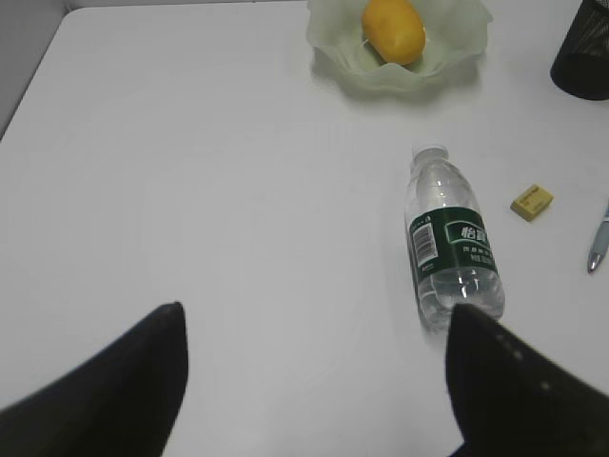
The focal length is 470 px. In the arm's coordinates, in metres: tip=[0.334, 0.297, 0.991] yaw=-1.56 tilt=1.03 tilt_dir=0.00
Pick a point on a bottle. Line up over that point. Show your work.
Bottle: at (449, 248)
Spot straight below the gripper: below the picture
Offset right in the picture: about 0.107 m
Offset up in the picture: about 0.148 m
Picture right, in the arm's axes = (cos(yaw), sin(yaw)) = (cos(-1.56), sin(-1.56)) = (0.011, -1.000)
Picture up, in the arm's axes = (-sin(yaw), cos(yaw)) = (1.000, 0.011)
Move = offset right * picture right + offset up * picture up = 0.107 * (0.011, -1.000) + 0.148 * (1.000, 0.011) = (0.149, -0.105) m
Goal = tip + move = (0.334, 0.297) + (0.149, -0.105) = (0.483, 0.192) m
Length of the move = sqrt(0.149^2 + (-0.105)^2) = 0.182 m
Lined up already (within 0.02 m)? 0.182 >= 0.02, so no
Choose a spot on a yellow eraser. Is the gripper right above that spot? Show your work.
Yellow eraser: at (536, 199)
Spot straight below the gripper: below the picture
Offset right in the picture: about 0.209 m
Offset up in the picture: about 0.230 m
Picture right, in the arm's axes = (cos(yaw), sin(yaw)) = (cos(-1.56), sin(-1.56)) = (0.011, -1.000)
Picture up, in the arm's axes = (-sin(yaw), cos(yaw)) = (1.000, 0.011)
Move = offset right * picture right + offset up * picture up = 0.209 * (0.011, -1.000) + 0.230 * (1.000, 0.011) = (0.232, -0.206) m
Goal = tip + move = (0.334, 0.297) + (0.232, -0.206) = (0.566, 0.091) m
Length of the move = sqrt(0.232^2 + (-0.206)^2) = 0.310 m
Lined up (within 0.02 m)? 0.310 >= 0.02, so no
